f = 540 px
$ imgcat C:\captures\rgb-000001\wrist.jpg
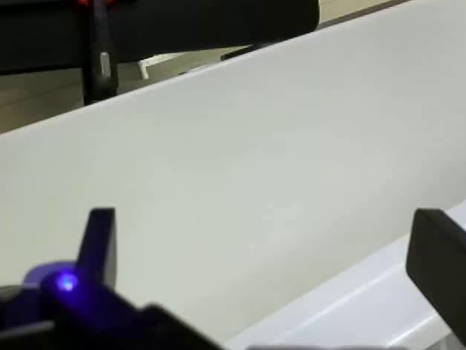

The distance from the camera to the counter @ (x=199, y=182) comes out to 16.5 inches.
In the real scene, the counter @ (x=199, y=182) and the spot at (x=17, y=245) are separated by 5.6 inches, point to point.
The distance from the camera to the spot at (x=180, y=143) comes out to 16.2 inches.
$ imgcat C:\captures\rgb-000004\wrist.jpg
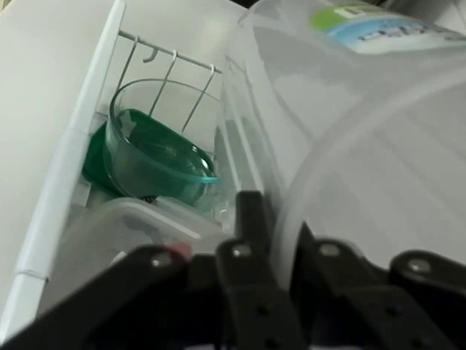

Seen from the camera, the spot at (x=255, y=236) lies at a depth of 5.5 inches.
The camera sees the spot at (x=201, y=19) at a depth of 34.2 inches.
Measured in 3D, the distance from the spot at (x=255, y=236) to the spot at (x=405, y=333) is 2.0 inches.
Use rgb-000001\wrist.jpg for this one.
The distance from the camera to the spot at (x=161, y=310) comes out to 3.9 inches.
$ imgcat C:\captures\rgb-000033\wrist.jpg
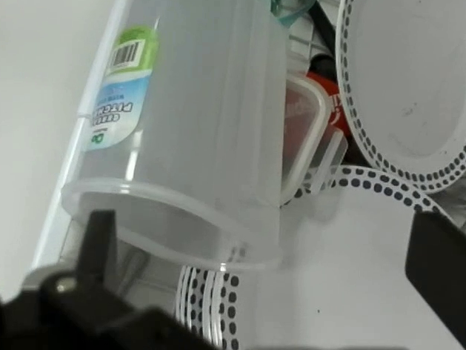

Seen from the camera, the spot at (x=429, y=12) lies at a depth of 23.8 inches.
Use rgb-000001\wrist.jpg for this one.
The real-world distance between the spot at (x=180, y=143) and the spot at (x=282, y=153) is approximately 3.3 inches.
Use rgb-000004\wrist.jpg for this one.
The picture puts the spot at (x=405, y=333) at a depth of 3.8 inches.
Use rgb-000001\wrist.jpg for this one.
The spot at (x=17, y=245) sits 14.6 inches from the camera.
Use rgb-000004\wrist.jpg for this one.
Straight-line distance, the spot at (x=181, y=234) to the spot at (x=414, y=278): 13.0 inches.
